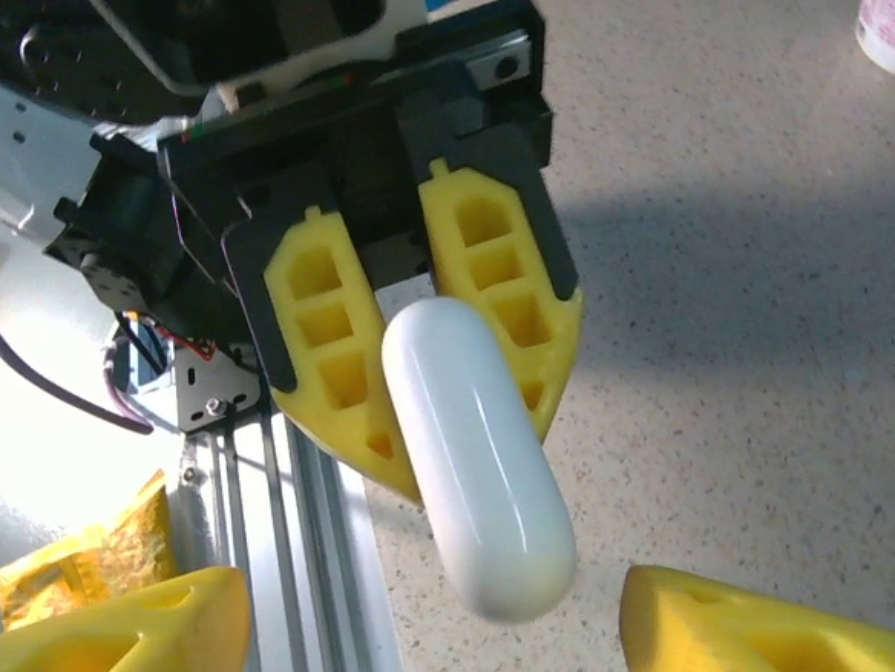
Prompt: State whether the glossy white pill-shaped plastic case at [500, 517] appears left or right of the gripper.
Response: right

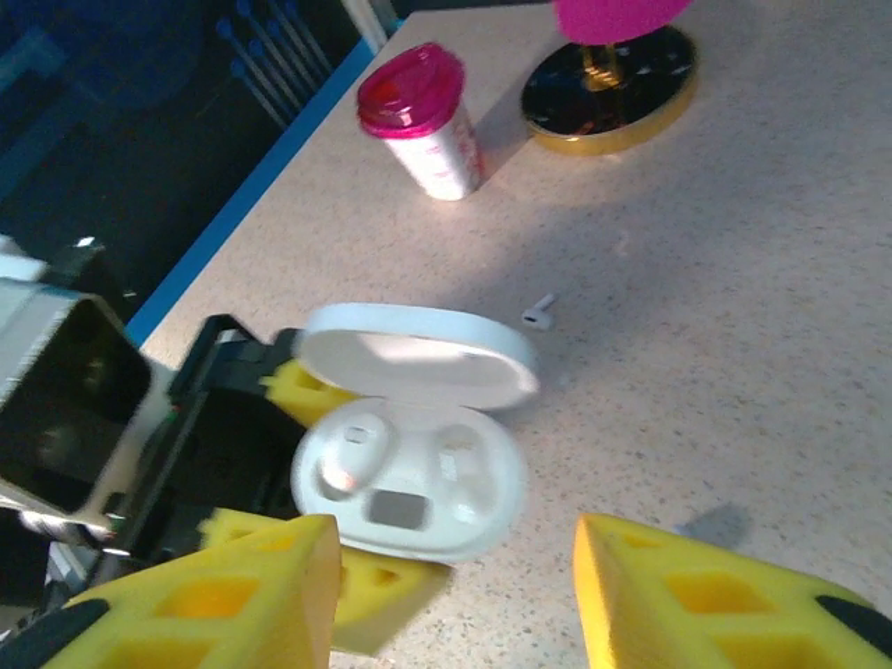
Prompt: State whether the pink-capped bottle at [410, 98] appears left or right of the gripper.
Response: left

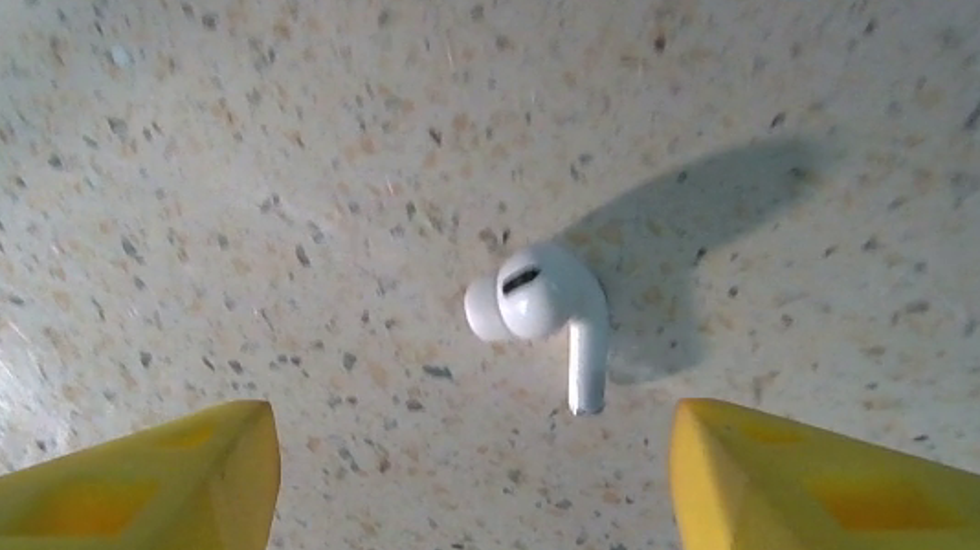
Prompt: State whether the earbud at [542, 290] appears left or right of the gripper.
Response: right

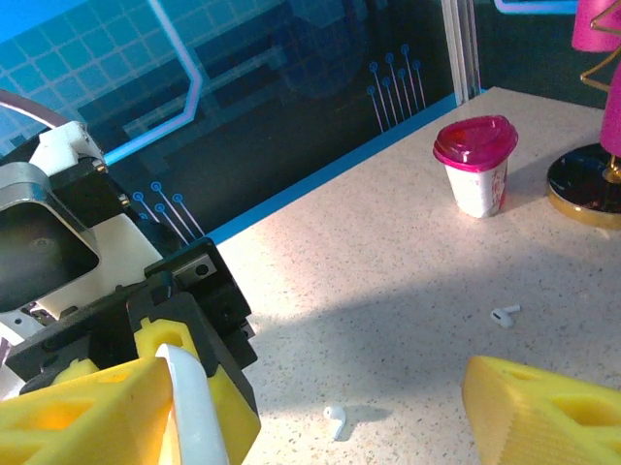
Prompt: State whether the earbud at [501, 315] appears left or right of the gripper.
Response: right

